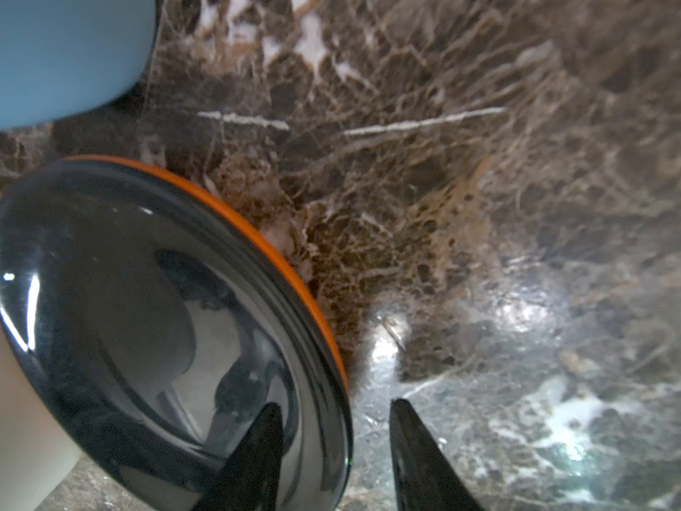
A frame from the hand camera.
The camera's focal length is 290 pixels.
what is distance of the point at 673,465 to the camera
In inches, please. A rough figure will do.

From where the picture was taken, the point at 673,465 is about 4 in away.

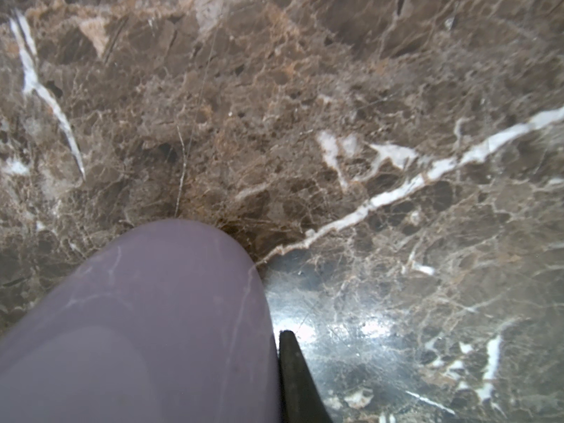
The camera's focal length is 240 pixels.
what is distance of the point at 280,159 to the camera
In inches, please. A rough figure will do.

From where the picture was taken, the point at 280,159 is about 4 in away.

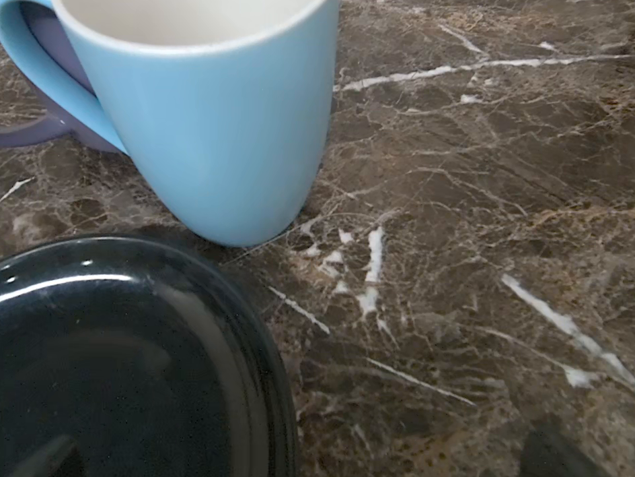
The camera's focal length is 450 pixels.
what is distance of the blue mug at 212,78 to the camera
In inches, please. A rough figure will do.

From where the picture was taken, the blue mug at 212,78 is about 4 in away.

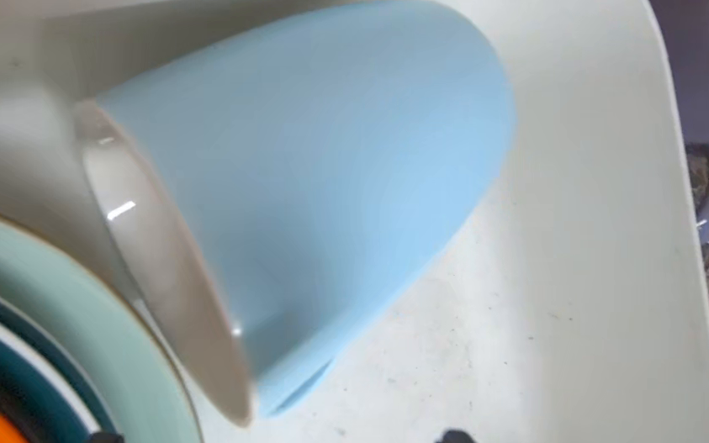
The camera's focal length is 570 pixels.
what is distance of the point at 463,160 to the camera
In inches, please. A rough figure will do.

From where the picture was taken, the point at 463,160 is about 6 in away.

